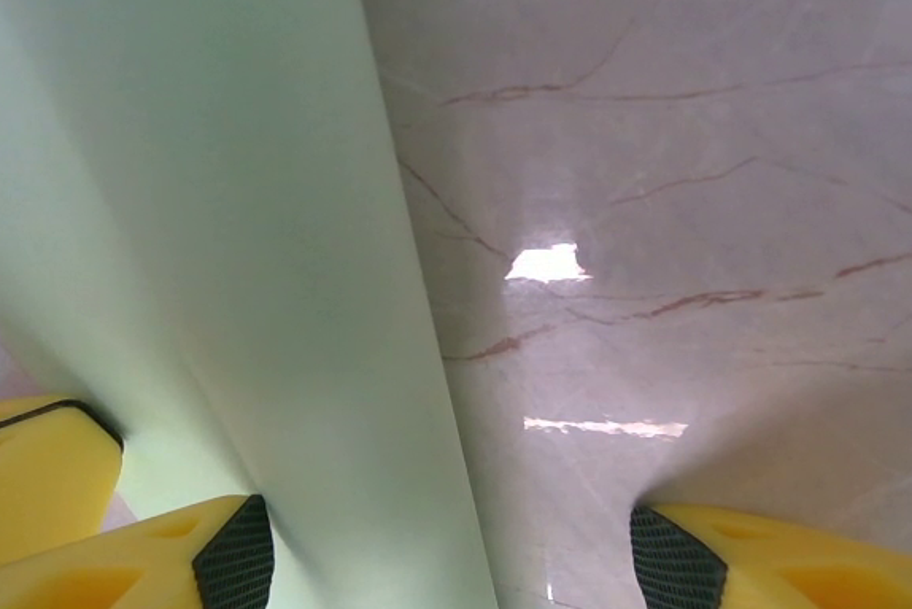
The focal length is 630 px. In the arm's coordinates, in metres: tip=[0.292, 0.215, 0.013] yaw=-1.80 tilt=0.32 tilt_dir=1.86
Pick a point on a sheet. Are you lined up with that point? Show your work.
Sheet: pixel (186, 194)
Going straight down, the gripper lands at: (468, 493)
Offset right in the image ≈ -0.037 m
Offset up in the image ≈ 0.048 m
Image right, in the arm's axes = (cos(yaw), sin(yaw)) = (cos(-1.80), sin(-1.80)) = (-0.227, -0.974)
Image up, in the arm's axes = (-sin(yaw), cos(yaw)) = (0.974, -0.227)
Move = offset right × image right + offset up × image up = -0.037 × (-0.227, -0.974) + 0.048 × (0.974, -0.227) = (0.055, 0.025) m
New position = tip + move = (0.292, 0.215) + (0.055, 0.025) = (0.347, 0.240) m
Distance to move = √(0.055² + 0.025²) = 0.060 m
Lined up (within 0.02 m)? 0.060 ≥ 0.02, so no
